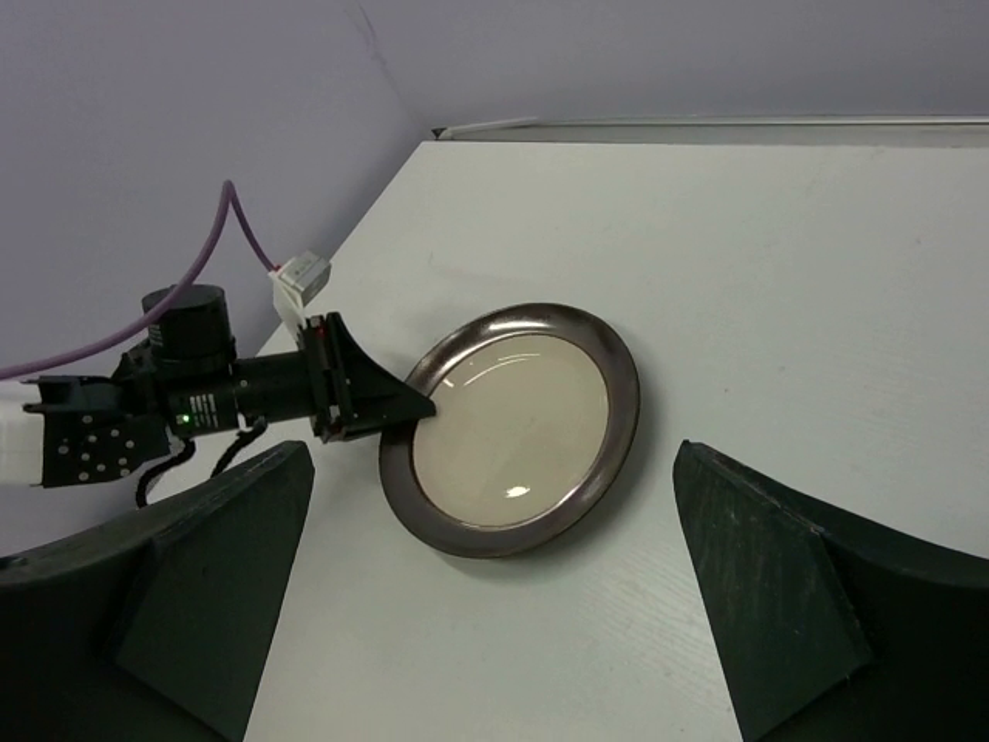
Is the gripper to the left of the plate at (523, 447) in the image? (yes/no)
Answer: yes
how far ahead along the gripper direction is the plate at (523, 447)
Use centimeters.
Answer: about 19.2 centimeters
